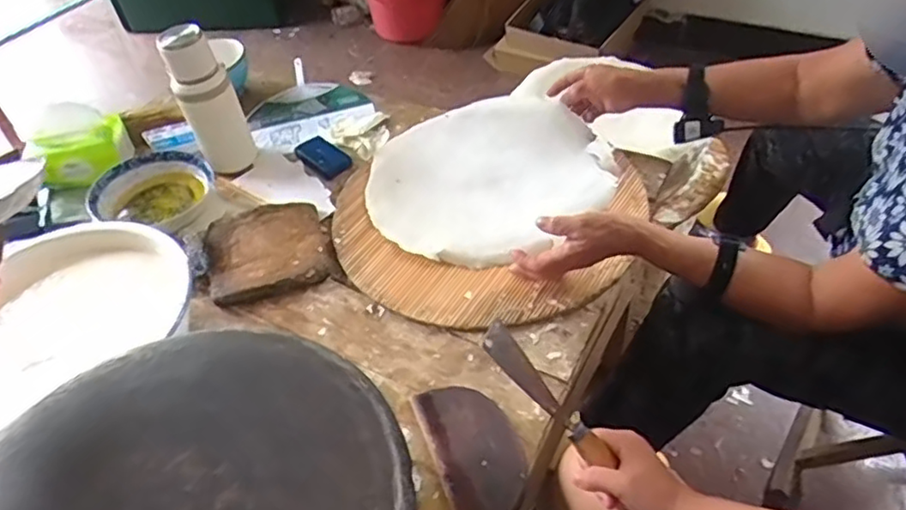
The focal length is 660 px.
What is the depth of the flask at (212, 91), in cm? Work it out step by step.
Edges: (175, 26), (238, 173)
True size ~ 23.9 cm
Size in pixels = sqrt((238 - 175)**2 + (173 - 26)**2) = 160 px
Distance from the camera = focal length * true size / size in pixels = 660 * 23.9 / 160 = 98.6 cm
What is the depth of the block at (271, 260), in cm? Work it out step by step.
Edges: (207, 270), (330, 236)
True size ~ 16.8 cm
Size in pixels = sqrt((330 - 207)**2 + (270 - 236)**2) = 128 px
Distance from the camera = focal length * true size / size in pixels = 660 * 16.8 / 128 = 86.6 cm
